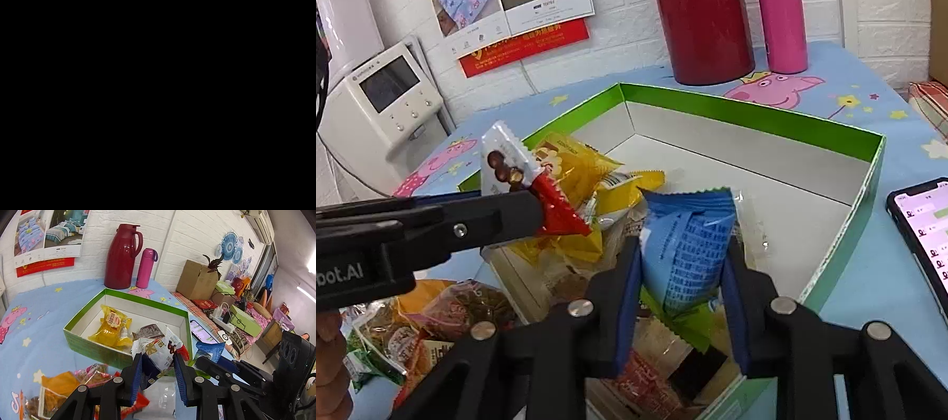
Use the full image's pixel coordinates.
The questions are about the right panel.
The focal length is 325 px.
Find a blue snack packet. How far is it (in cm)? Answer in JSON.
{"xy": [690, 249], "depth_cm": 10.1}
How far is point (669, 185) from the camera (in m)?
0.294
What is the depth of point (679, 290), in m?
0.102
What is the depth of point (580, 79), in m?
0.646
